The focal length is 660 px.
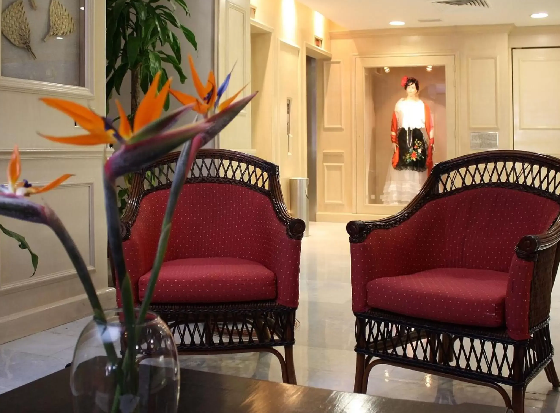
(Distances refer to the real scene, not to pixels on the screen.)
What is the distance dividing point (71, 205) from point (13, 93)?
694mm

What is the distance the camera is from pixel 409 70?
9.26 meters

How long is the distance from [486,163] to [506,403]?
0.96m

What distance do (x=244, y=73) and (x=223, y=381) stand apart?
4482mm

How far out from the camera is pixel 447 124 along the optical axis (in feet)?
28.0

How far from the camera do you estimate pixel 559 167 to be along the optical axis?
94.1 inches

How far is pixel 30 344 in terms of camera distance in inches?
125

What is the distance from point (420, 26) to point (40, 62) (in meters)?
6.06

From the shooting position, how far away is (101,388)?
90 cm

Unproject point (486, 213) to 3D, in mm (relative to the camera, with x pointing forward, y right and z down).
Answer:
(2553, 798, 28)

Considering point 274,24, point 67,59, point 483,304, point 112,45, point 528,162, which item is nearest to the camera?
point 483,304

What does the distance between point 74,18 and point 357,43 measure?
5.67 m

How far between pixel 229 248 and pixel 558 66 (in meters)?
6.94

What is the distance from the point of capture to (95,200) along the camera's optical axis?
12.3ft

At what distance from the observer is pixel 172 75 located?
4.99 meters

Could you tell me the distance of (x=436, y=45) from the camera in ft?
28.0

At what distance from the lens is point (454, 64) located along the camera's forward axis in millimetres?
8462

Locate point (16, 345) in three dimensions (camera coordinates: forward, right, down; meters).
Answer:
(3.15, -1.24, 0.66)

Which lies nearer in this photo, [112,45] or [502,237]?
[502,237]

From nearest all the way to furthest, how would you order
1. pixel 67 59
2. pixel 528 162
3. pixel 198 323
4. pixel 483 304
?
pixel 483 304, pixel 528 162, pixel 198 323, pixel 67 59

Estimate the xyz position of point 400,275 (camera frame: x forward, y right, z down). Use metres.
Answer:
(2.47, 0.45, 0.26)

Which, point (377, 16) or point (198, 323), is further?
point (377, 16)

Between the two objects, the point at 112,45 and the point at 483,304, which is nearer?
the point at 483,304
